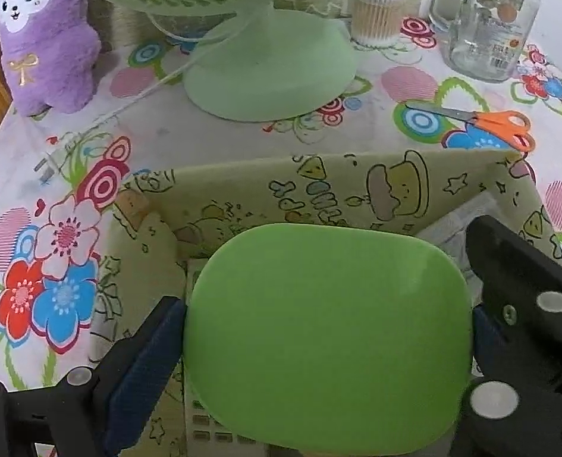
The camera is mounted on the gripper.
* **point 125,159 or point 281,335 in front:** point 281,335
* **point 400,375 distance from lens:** 9.8 cm
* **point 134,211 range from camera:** 15.8 cm
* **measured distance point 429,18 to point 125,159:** 39.5 cm
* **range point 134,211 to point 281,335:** 9.3 cm
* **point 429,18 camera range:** 38.2 cm
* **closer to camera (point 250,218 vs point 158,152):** point 250,218
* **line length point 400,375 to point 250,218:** 10.9 cm
